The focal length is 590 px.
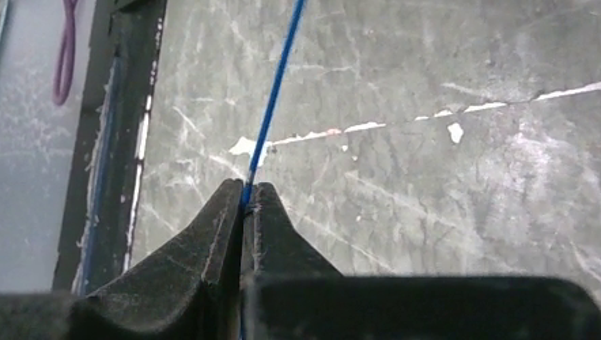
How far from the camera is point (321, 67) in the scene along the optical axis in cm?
31.2

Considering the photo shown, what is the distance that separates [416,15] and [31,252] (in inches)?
17.13

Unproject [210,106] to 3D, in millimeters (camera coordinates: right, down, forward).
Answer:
(-60, -42, 382)

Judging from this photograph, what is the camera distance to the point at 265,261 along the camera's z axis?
92mm

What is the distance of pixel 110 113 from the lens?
0.477 meters

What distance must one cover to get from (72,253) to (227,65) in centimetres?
21.5

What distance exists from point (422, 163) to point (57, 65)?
0.457 metres

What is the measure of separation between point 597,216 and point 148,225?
11.43 inches

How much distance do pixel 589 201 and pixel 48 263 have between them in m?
0.447

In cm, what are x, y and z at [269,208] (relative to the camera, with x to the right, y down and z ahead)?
(-0.6, 0.8, 12.1)

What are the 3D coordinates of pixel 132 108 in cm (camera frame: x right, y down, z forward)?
(-13.3, -4.9, 45.8)

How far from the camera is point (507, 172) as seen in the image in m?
0.229

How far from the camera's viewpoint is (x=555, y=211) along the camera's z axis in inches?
8.43

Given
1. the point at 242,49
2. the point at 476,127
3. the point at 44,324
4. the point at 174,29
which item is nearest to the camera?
the point at 44,324

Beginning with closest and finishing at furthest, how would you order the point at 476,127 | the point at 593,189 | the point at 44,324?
the point at 44,324 → the point at 593,189 → the point at 476,127

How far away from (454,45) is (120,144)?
0.294 metres

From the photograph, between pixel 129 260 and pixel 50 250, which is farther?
pixel 50 250

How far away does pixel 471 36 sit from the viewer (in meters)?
0.251

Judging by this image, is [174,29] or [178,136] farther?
[174,29]

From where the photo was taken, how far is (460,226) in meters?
0.240

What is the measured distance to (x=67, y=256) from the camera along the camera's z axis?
481 mm

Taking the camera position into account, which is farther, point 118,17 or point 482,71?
point 118,17

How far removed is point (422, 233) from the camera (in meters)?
0.252
